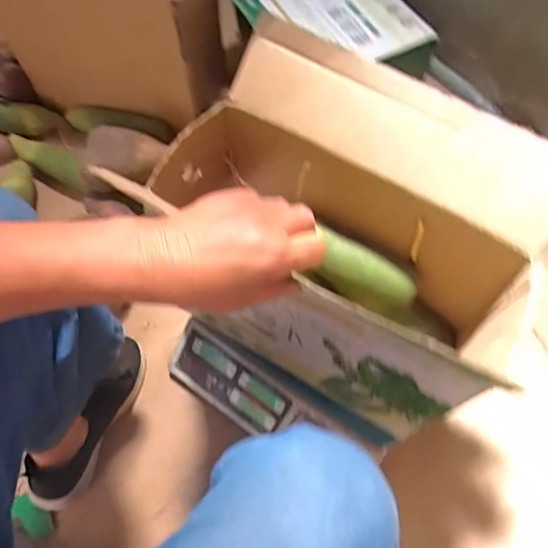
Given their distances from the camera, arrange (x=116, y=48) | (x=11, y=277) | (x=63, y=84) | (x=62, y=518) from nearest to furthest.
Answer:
(x=11, y=277)
(x=62, y=518)
(x=116, y=48)
(x=63, y=84)

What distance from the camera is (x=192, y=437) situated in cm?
69.8

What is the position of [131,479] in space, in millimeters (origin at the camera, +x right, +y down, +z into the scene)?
(-201, 291, 672)

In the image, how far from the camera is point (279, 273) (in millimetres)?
310

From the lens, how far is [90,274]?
0.886 ft

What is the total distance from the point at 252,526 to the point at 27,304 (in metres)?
0.18

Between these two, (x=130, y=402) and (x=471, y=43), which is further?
(x=471, y=43)

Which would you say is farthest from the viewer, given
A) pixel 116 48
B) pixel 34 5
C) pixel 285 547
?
pixel 116 48

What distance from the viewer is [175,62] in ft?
3.39

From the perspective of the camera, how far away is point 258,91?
511 millimetres

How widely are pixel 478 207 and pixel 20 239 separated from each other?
39.0cm

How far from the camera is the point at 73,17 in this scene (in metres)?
0.89

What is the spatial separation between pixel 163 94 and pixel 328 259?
0.85m

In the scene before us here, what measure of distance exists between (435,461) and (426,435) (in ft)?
0.12

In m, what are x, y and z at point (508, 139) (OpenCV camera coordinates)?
(0.220, -0.126, 0.434)

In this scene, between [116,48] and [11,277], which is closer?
[11,277]

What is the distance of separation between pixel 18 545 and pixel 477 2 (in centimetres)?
118.6

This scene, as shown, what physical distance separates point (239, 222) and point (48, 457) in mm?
449

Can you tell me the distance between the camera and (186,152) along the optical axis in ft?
1.67

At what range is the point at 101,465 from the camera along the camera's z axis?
0.68 meters

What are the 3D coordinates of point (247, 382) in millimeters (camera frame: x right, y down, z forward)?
(-38, 156, 675)

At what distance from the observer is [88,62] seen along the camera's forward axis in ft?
3.49

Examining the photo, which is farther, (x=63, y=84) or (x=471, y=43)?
(x=63, y=84)
